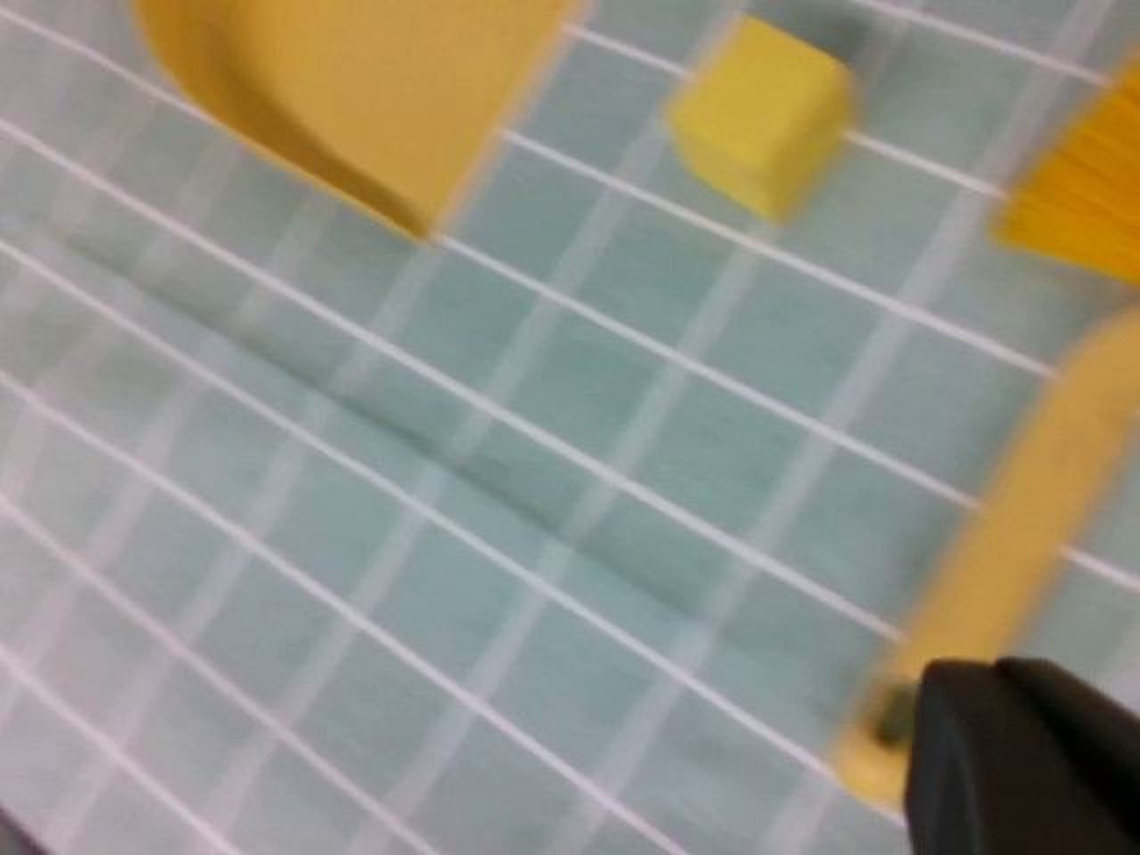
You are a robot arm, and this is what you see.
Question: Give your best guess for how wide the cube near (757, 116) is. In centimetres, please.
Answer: roughly 4.4 centimetres

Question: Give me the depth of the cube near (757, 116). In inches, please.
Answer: About 11.1 inches.

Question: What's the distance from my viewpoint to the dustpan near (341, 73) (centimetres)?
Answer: The depth is 37.1 centimetres.

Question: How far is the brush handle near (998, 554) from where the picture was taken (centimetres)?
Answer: 25.8 centimetres or so.

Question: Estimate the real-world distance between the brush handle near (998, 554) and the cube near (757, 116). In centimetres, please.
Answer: About 12.6 centimetres, straight-line.

